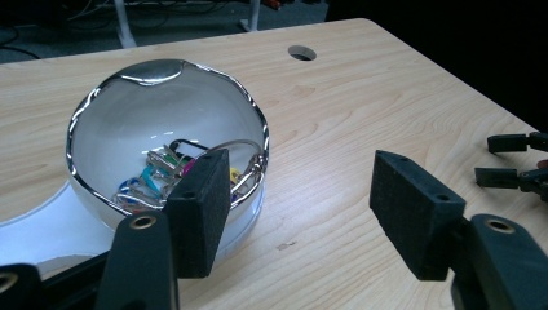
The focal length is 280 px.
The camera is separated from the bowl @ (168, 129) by 25.0 cm.
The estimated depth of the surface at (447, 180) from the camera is 33.4 cm.
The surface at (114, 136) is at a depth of 21.8 cm.
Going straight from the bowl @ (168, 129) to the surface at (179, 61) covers 7.4 cm.
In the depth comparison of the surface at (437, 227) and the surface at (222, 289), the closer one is the surface at (437, 227).
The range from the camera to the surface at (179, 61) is 19.7 cm.
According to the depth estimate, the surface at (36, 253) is 19.5 cm from the camera.
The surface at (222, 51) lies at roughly 42.9 cm from the camera.
